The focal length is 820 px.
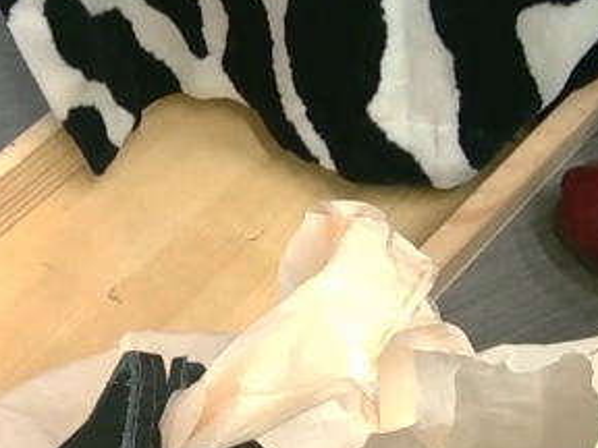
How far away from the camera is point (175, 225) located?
0.50m

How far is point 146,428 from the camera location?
0.10 m

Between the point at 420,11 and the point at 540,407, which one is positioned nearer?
the point at 540,407

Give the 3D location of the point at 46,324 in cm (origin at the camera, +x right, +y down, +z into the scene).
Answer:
(-14.8, 5.9, 46.2)

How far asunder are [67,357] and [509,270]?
261 mm

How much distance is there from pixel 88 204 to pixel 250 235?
0.342 ft

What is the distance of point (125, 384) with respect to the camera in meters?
0.12

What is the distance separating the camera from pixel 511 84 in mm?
428

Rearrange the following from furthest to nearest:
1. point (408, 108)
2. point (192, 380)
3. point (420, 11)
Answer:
1. point (408, 108)
2. point (420, 11)
3. point (192, 380)

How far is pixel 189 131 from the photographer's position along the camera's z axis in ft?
1.73

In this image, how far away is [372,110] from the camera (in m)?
0.45

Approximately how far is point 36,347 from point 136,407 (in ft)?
1.21

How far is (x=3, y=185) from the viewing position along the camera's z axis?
18.32 inches

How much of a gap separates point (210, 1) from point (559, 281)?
253 mm

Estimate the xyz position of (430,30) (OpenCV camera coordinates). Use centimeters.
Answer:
(6.2, -9.3, 41.5)

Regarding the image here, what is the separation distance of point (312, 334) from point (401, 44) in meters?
0.32

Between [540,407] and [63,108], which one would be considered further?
[63,108]

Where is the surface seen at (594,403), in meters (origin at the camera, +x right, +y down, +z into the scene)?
(0.096, 0.060, 0.280)

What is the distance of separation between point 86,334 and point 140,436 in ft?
1.23

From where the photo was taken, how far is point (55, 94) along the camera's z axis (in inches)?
16.24

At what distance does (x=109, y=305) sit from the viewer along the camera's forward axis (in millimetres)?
469

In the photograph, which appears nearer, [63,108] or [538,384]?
[538,384]

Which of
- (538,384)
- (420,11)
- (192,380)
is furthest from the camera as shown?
(420,11)
